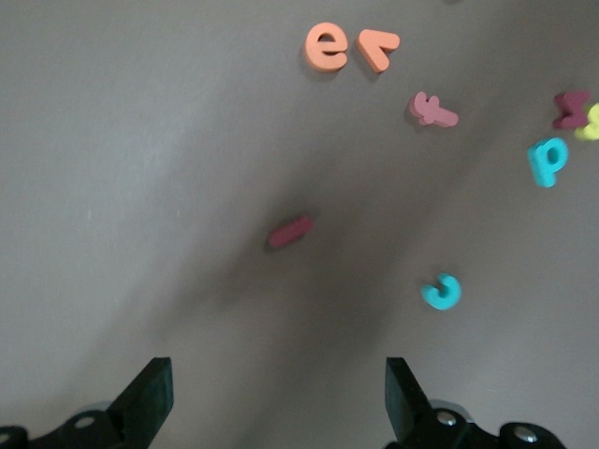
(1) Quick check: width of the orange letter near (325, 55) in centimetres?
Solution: Just about 2.6 cm.
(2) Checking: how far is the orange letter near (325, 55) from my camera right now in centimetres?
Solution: Maybe 20.9 cm.
